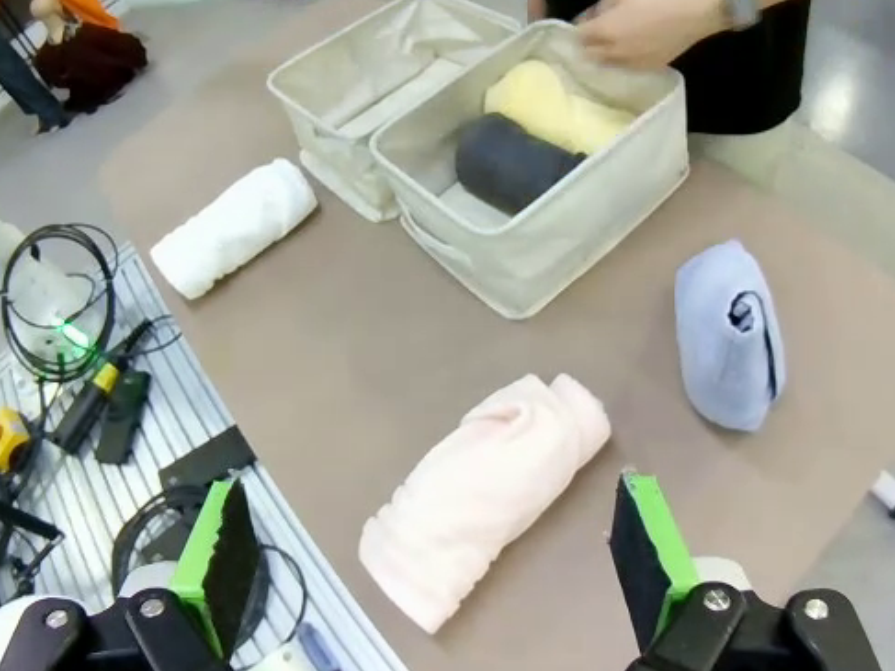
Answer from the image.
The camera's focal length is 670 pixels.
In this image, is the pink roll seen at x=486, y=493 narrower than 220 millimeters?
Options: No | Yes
Yes
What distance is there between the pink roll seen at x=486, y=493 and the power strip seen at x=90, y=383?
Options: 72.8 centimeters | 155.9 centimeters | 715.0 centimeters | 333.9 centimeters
72.8 centimeters
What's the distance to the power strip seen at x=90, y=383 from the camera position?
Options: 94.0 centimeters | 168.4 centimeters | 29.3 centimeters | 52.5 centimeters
94.0 centimeters
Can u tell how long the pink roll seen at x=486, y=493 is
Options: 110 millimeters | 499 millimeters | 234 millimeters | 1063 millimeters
234 millimeters
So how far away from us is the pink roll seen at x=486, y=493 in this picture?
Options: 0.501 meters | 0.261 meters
0.501 meters
